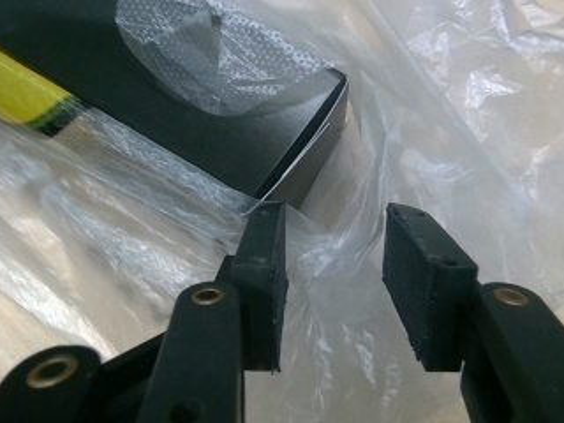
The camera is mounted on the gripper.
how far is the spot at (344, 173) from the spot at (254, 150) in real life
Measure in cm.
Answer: Approximately 6.2 cm.
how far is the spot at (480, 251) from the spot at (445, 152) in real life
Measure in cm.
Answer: Approximately 3.8 cm.
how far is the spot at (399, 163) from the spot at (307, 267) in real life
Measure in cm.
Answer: Approximately 5.2 cm.
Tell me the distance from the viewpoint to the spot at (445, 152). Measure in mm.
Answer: The spot at (445, 152) sits about 140 mm away.
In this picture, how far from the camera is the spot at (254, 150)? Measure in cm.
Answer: It's roughly 8.5 cm from the lens.
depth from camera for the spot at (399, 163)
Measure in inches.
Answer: That's 5.5 in.
